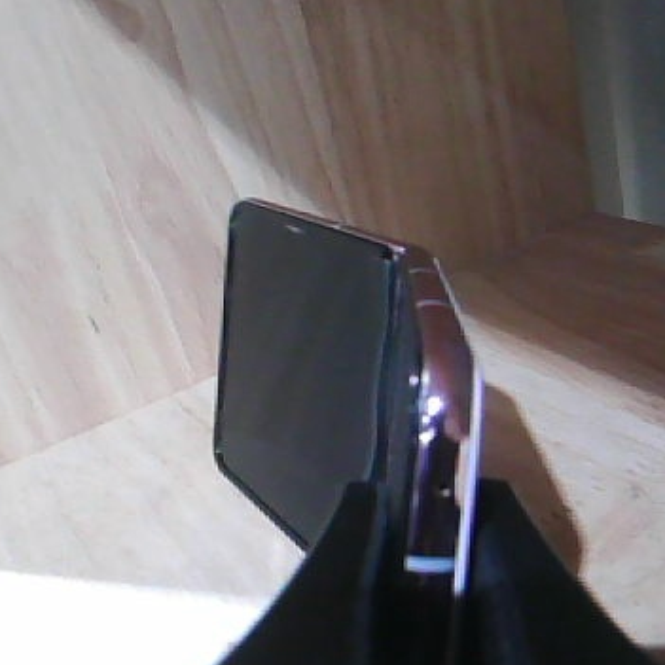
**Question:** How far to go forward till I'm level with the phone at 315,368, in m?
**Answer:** Looking down the gripper's axis, the fingertips are behind the phone at 315,368 by 0.086 metres.

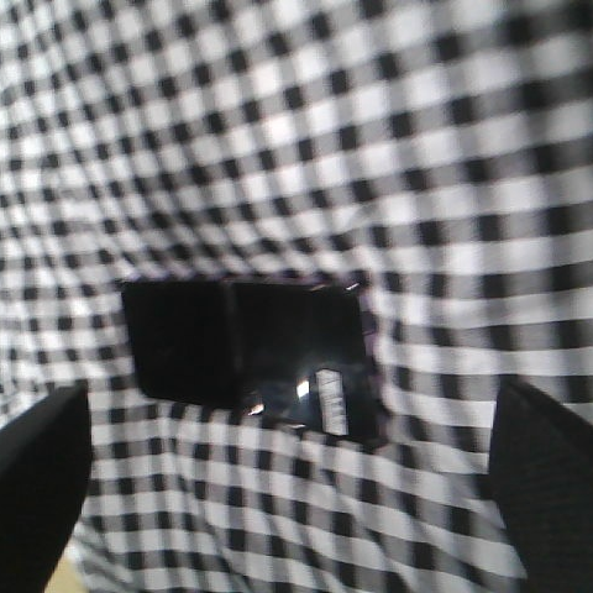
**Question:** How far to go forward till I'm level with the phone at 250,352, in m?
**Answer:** Looking down the gripper's axis, the fingertips are behind the phone at 250,352 by 0.172 metres.

